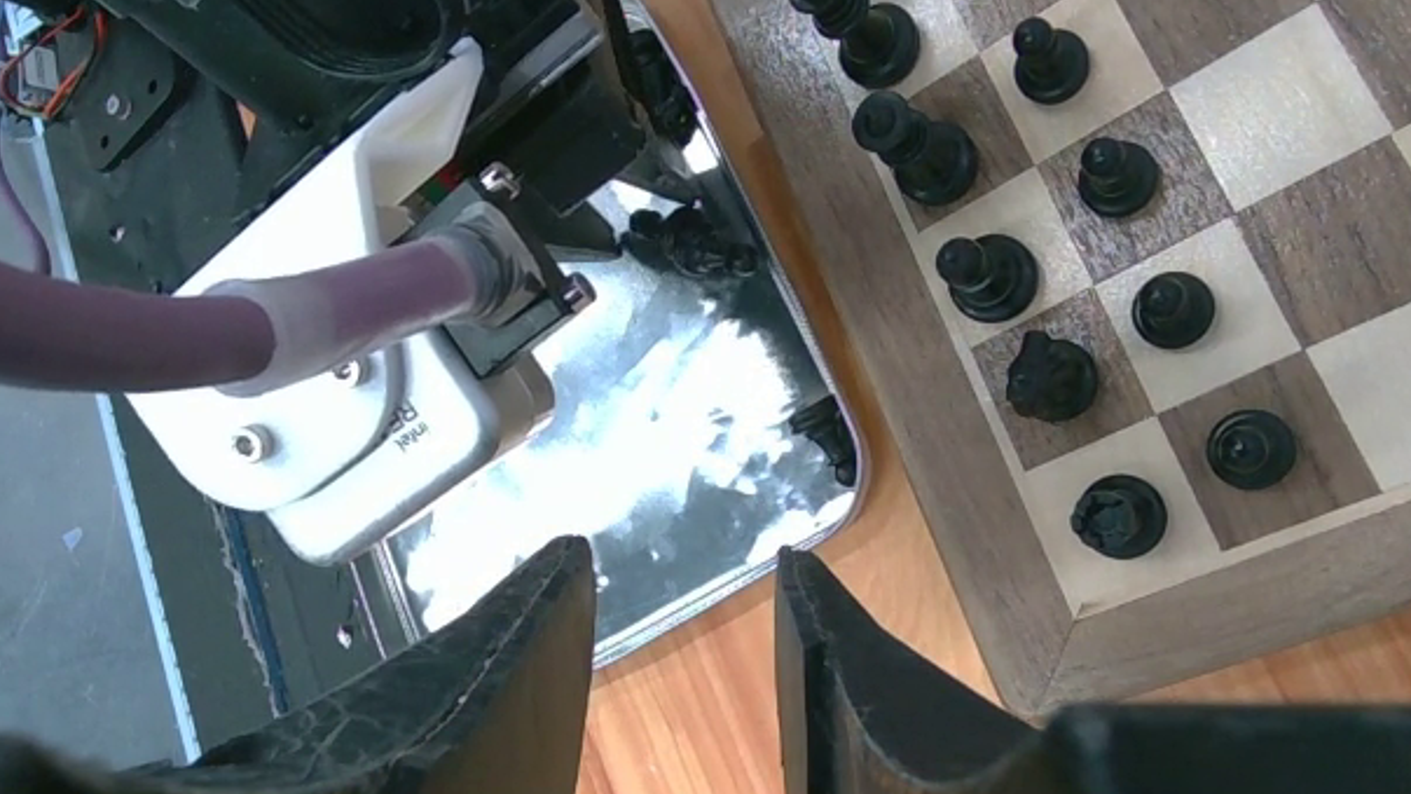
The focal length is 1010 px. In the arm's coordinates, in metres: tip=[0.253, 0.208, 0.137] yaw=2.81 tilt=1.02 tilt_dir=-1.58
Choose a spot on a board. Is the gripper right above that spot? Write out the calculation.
Board: at (1409, 76)
Where the gripper would land: (927, 540)
Offset right in the picture ≈ 0.105 m
Offset up in the picture ≈ 0.088 m
Picture right, in the arm's axes = (cos(yaw), sin(yaw)) = (cos(2.81), sin(2.81)) = (-0.946, 0.326)
Picture up, in the arm's axes = (-sin(yaw), cos(yaw)) = (-0.326, -0.946)
Move = offset right × picture right + offset up × picture up = 0.105 × (-0.946, 0.326) + 0.088 × (-0.326, -0.946) = (-0.128, -0.049) m
Target = tip + move = (0.253, 0.208) + (-0.128, -0.049) = (0.125, 0.159) m
Distance to move = √((-0.128)² + (-0.049)²) = 0.137 m
Lined up (within 0.02 m)? 0.137 ≥ 0.02, so no
